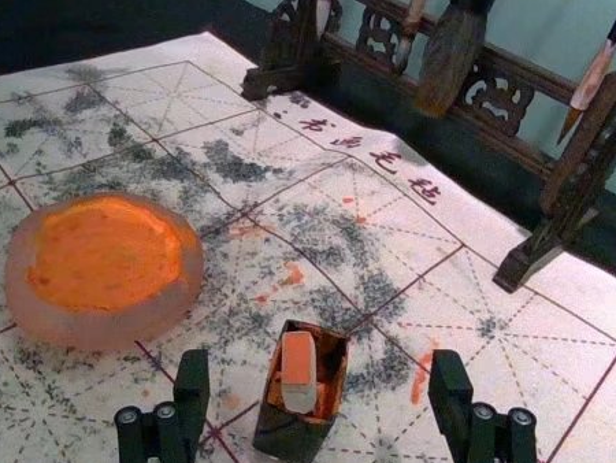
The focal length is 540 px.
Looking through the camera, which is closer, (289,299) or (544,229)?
(289,299)

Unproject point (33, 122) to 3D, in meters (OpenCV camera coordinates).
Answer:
(-0.191, -0.076, 0.365)

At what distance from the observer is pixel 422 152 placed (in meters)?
0.414

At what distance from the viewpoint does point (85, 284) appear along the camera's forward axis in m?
0.250

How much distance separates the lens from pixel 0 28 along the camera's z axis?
1.514ft

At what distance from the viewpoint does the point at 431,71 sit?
0.326 metres

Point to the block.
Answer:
(299, 370)

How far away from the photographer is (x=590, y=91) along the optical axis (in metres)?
0.279

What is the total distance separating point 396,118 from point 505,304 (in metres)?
0.200

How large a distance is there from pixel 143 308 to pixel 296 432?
93 millimetres

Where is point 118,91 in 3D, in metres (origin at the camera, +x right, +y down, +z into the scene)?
(-0.150, -0.111, 0.416)

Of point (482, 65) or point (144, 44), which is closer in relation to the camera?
point (482, 65)

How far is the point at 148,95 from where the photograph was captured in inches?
16.45

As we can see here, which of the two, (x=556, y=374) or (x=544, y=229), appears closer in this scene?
(x=556, y=374)

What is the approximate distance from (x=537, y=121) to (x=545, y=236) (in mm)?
161

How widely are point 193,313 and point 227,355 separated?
30 mm

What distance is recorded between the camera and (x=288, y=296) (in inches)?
10.99

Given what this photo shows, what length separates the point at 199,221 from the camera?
318 millimetres
